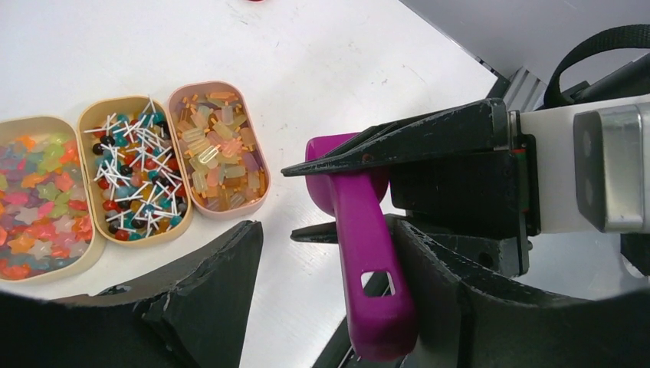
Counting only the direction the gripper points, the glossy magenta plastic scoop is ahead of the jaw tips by 3 centimeters.
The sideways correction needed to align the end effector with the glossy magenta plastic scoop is 1 centimeter right.
